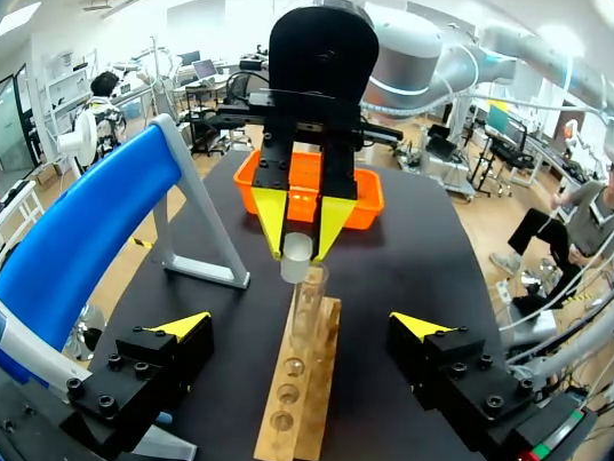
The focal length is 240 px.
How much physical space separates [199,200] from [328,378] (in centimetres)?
27.5

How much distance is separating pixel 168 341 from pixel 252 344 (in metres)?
0.279

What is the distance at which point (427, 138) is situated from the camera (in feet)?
6.821

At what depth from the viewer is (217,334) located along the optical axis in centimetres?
31.6

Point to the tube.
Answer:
(308, 297)

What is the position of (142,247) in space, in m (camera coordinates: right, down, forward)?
(-1.123, 0.121, 1.384)

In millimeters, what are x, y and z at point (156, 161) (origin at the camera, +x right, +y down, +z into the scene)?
(-150, -68, 201)

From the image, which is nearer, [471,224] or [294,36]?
[294,36]

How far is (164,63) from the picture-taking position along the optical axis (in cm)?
206.1

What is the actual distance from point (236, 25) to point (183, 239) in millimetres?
5420

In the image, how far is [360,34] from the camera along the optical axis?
0.115 meters

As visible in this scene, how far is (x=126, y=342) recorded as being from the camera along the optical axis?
0.187 ft

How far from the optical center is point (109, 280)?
1154 mm

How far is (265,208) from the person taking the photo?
0.164 meters

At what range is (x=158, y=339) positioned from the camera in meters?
0.063

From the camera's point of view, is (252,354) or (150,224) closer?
(252,354)

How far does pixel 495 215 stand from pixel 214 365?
2.644m

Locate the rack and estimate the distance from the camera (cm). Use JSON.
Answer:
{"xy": [298, 389], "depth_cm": 20.3}

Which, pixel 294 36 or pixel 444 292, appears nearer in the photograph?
pixel 294 36
